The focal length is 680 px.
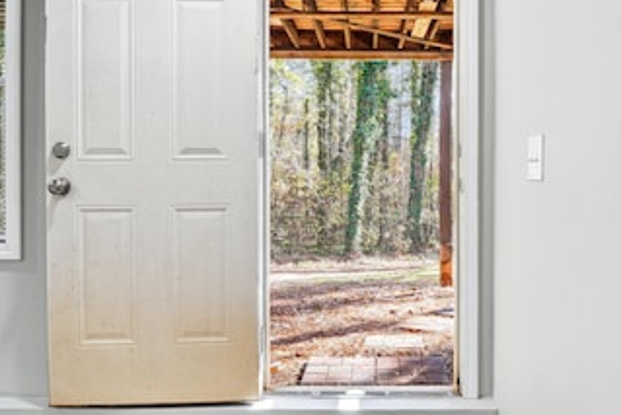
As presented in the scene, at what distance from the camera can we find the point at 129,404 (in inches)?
106

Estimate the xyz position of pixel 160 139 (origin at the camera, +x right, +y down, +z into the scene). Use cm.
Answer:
(-57, -26, 268)

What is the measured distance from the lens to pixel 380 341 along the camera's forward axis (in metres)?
4.76

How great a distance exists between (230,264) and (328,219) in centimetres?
514

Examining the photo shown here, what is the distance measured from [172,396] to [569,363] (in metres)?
1.60

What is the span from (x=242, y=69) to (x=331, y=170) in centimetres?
520

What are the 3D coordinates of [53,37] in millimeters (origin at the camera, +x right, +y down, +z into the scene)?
(-962, -640, 2662)

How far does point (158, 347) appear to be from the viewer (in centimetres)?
269

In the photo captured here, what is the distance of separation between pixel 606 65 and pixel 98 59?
195 cm

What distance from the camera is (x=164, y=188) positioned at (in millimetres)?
2687

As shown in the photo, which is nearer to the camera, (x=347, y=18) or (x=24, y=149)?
(x=24, y=149)

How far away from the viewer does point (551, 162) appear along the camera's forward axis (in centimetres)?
178

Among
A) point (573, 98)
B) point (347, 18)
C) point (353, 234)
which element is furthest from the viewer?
point (353, 234)

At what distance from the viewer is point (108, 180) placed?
2.69 meters

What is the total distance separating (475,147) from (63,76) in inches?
63.5

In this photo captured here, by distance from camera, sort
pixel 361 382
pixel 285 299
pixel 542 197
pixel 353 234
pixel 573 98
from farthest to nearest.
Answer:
pixel 353 234 > pixel 285 299 > pixel 361 382 > pixel 542 197 > pixel 573 98

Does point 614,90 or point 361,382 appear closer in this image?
point 614,90

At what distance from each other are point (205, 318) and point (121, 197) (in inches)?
22.2

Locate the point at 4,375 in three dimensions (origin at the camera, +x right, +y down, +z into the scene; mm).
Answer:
(-1222, 673, 2872)

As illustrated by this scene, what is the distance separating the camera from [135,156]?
268 centimetres

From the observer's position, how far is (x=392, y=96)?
788 cm

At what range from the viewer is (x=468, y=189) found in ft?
8.84

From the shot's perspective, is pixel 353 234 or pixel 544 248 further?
pixel 353 234
